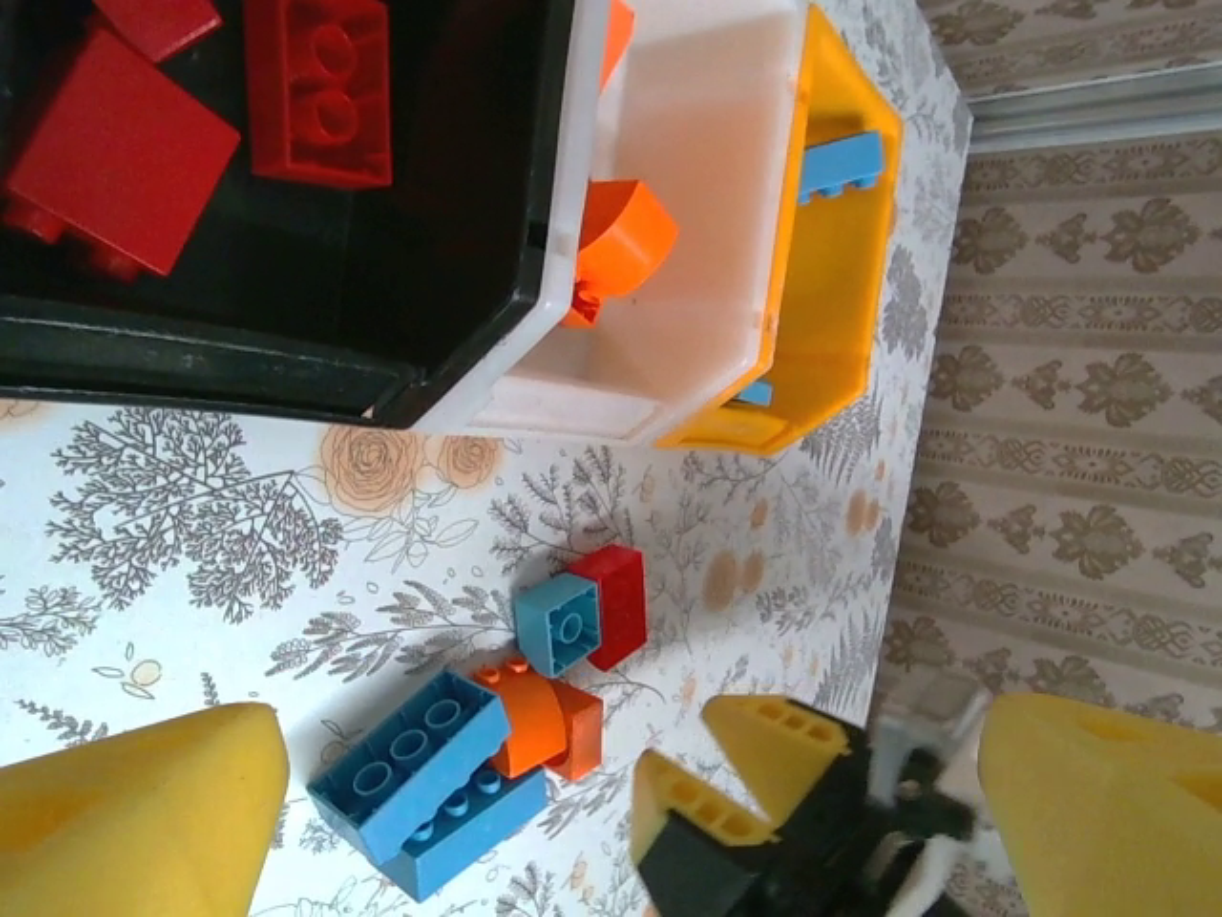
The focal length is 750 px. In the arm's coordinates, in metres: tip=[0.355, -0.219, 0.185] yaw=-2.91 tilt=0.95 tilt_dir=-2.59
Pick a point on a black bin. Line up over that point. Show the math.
Black bin: at (289, 367)
Where the gripper would land: (121, 525)
Offset right in the picture ≈ 0.028 m
Offset up in the picture ≈ 0.040 m
Picture right, in the arm's axes = (cos(yaw), sin(yaw)) = (cos(-2.91), sin(-2.91)) = (-0.973, -0.230)
Picture up, in the arm's axes = (-sin(yaw), cos(yaw)) = (0.230, -0.973)
Move = offset right × picture right + offset up × picture up = 0.028 × (-0.973, -0.230) + 0.040 × (0.230, -0.973) = (-0.018, -0.045) m
New position = tip + move = (0.355, -0.219) + (-0.018, -0.045) = (0.337, -0.264) m
Distance to move = √((-0.018)² + (-0.045)²) = 0.048 m
Already lined up (within 0.02 m)? 0.048 ≥ 0.02, so no
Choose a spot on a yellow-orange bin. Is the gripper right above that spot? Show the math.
Yellow-orange bin: at (831, 327)
Where the gripper would land: (121, 525)
Offset right in the picture ≈ 0.307 m
Offset up in the picture ≈ 0.043 m
Picture right, in the arm's axes = (cos(yaw), sin(yaw)) = (cos(-2.91), sin(-2.91)) = (-0.973, -0.230)
Picture up, in the arm's axes = (-sin(yaw), cos(yaw)) = (0.230, -0.973)
Move = offset right × picture right + offset up × picture up = 0.307 × (-0.973, -0.230) + 0.043 × (0.230, -0.973) = (-0.289, -0.112) m
New position = tip + move = (0.355, -0.219) + (-0.289, -0.112) = (0.066, -0.331) m
Distance to move = √((-0.289)² + (-0.112)²) = 0.310 m
Lined up (within 0.02 m)? 0.310 ≥ 0.02, so no
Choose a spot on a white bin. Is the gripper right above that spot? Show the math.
White bin: at (709, 365)
Where the gripper would land: (121, 525)
Offset right in the picture ≈ 0.185 m
Offset up in the picture ≈ 0.030 m
Picture right, in the arm's axes = (cos(yaw), sin(yaw)) = (cos(-2.91), sin(-2.91)) = (-0.973, -0.230)
Picture up, in the arm's axes = (-sin(yaw), cos(yaw)) = (0.230, -0.973)
Move = offset right × picture right + offset up × picture up = 0.185 × (-0.973, -0.230) + 0.030 × (0.230, -0.973) = (-0.173, -0.072) m
New position = tip + move = (0.355, -0.219) + (-0.173, -0.072) = (0.182, -0.291) m
Distance to move = √((-0.173)² + (-0.072)²) = 0.187 m
Lined up (within 0.02 m)? 0.187 ≥ 0.02, so no
